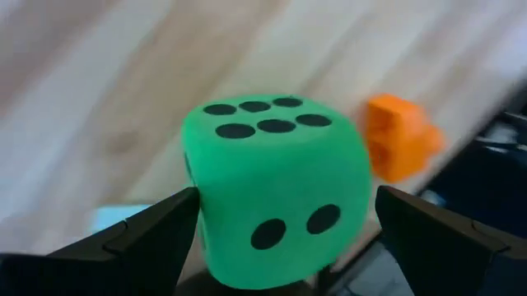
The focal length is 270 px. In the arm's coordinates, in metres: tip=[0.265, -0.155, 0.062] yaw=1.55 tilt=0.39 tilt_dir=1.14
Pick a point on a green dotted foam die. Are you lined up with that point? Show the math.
Green dotted foam die: at (278, 163)
Where the gripper would land: (290, 196)
Offset right in the picture ≈ -0.006 m
Offset up in the picture ≈ 0.019 m
Picture right, in the arm's axes = (cos(yaw), sin(yaw)) = (cos(1.55), sin(1.55)) = (0.021, 1.000)
Picture up, in the arm's axes = (-sin(yaw), cos(yaw)) = (-1.000, 0.021)
Move = offset right × picture right + offset up × picture up = -0.006 × (0.021, 1.000) + 0.019 × (-1.000, 0.021) = (-0.019, -0.006) m
Goal = tip + move = (0.265, -0.155) + (-0.019, -0.006) = (0.246, -0.161) m
Distance to move = √((-0.019)² + (-0.006)²) = 0.01992 m
Lined up (within 0.02 m)? 0.01992 < 0.02, so yes
